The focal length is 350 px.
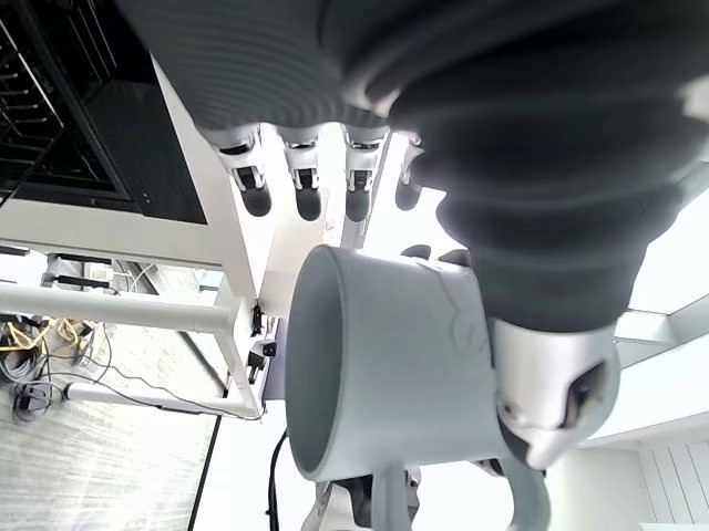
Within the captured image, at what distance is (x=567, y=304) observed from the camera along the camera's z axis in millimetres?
68

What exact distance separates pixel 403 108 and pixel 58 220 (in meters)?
0.631

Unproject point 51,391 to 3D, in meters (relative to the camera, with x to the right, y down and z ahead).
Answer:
(-0.957, 0.339, 1.071)

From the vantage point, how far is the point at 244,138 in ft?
0.369

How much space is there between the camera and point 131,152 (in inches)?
15.12

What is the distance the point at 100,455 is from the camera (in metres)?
1.359

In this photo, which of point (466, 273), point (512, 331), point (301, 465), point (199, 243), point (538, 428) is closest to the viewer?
point (512, 331)

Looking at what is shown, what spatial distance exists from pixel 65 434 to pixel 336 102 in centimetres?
155.5

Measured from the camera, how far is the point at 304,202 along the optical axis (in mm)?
189

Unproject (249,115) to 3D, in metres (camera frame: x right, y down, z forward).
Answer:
(-0.029, -0.045, 0.093)

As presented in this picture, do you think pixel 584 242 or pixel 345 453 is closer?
pixel 584 242

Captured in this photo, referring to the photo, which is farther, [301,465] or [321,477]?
[301,465]

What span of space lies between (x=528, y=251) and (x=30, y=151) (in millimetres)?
549

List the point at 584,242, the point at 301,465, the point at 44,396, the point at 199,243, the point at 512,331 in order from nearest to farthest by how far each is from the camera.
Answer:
the point at 584,242
the point at 512,331
the point at 301,465
the point at 199,243
the point at 44,396

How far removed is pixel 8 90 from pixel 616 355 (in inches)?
20.73

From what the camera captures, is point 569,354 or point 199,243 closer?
point 569,354

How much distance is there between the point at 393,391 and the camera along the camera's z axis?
0.115m

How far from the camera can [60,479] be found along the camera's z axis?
1.153 m

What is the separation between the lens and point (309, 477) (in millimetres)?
139

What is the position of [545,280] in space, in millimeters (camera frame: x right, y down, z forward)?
(36, 0, 66)

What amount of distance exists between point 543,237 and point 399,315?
6.5cm

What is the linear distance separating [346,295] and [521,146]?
7.7cm

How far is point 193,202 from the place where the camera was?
444mm
